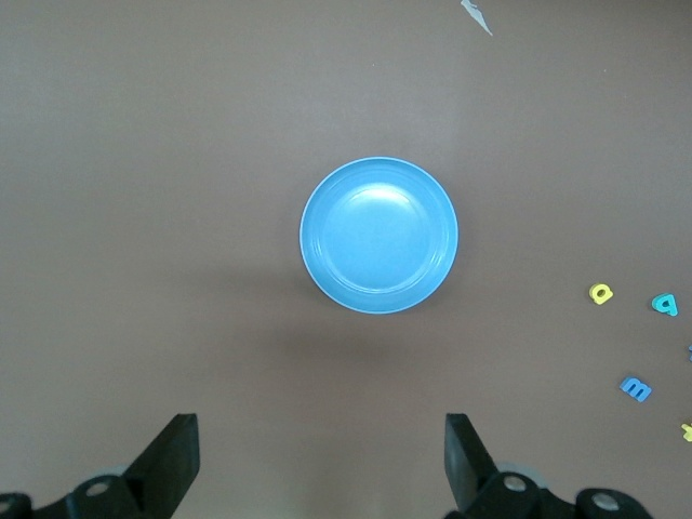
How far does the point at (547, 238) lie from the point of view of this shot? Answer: 21.5in
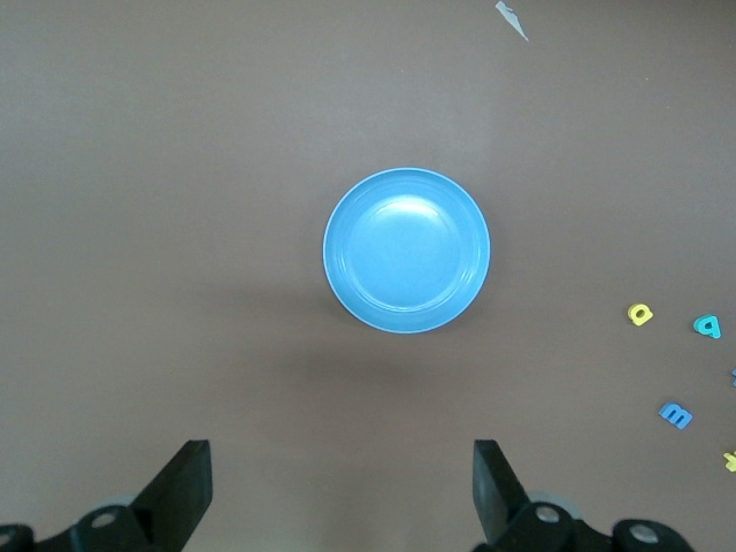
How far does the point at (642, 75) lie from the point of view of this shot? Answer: 20.4in
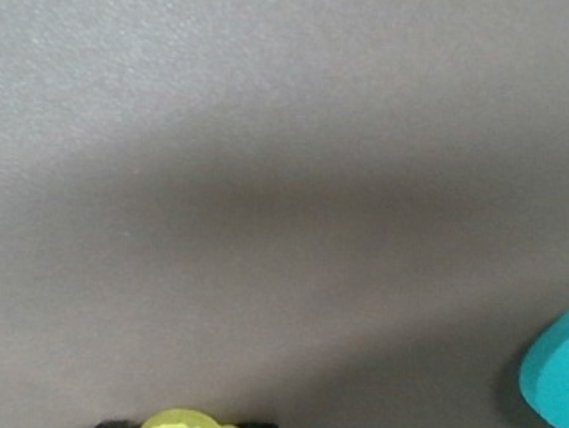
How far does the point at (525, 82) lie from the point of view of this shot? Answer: 6.0in
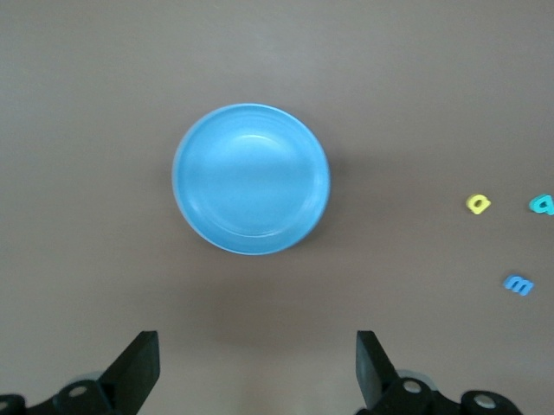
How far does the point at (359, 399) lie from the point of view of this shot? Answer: 21.9in
